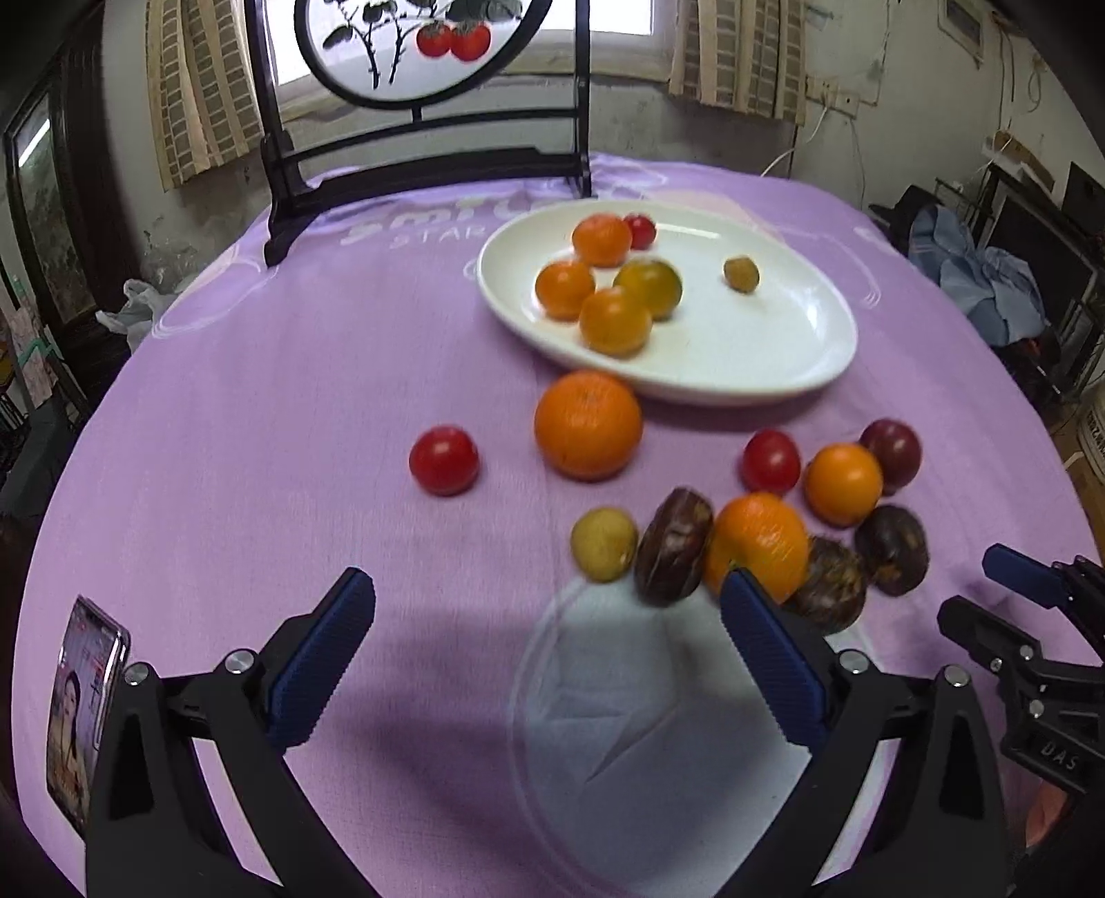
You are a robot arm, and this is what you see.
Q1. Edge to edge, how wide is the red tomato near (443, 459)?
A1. roughly 2.9 centimetres

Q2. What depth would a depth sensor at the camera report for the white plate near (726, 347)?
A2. It's about 23.6 centimetres away.

